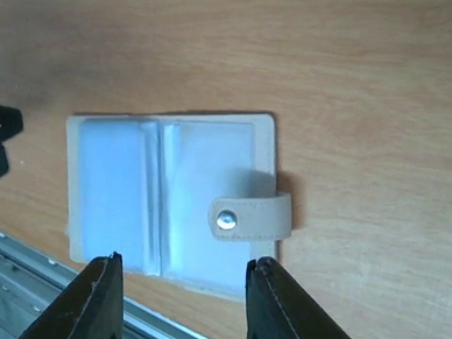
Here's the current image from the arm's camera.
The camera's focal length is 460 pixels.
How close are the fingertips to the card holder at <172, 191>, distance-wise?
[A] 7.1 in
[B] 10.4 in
[A]
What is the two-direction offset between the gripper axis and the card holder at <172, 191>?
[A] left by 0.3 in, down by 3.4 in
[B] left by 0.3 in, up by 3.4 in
[A]
